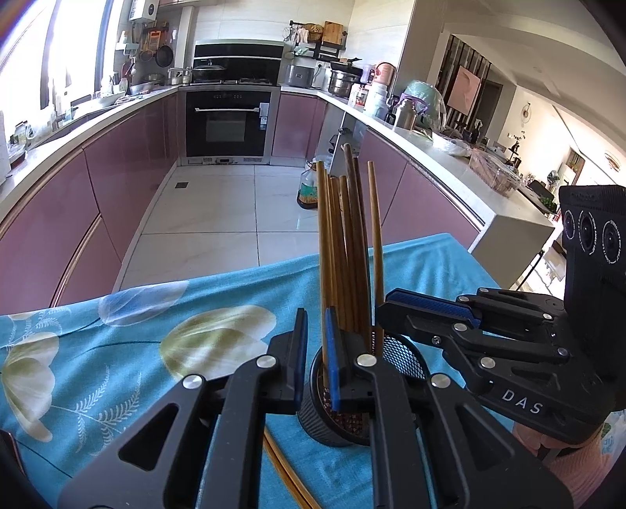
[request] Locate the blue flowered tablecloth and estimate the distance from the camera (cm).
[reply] column 157, row 313, 22 cm
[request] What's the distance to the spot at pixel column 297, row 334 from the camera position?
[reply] 10 cm
